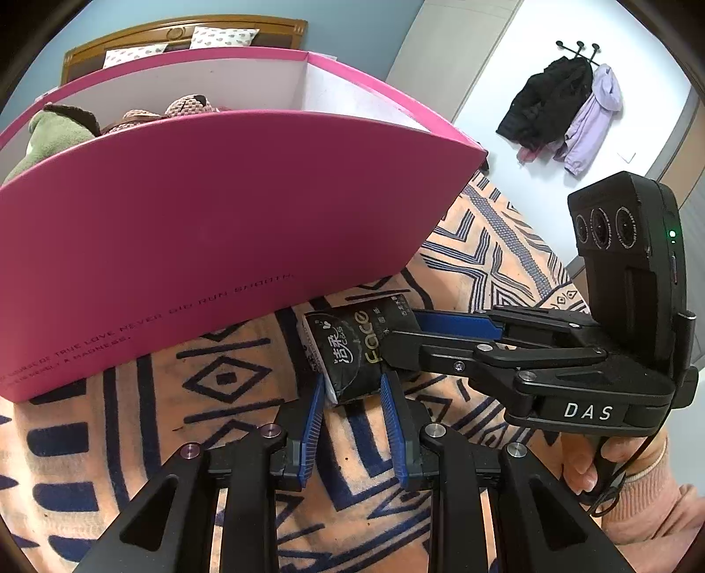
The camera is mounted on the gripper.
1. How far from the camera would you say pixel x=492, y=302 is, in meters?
Its depth is about 0.220 m.
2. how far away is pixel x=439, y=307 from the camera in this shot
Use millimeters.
191 mm from the camera.
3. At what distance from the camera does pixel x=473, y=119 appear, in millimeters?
Its depth is about 1299 mm.
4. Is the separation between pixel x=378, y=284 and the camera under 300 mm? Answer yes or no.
yes
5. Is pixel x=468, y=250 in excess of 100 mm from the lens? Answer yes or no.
yes
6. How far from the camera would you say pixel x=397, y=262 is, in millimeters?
178 mm from the camera.
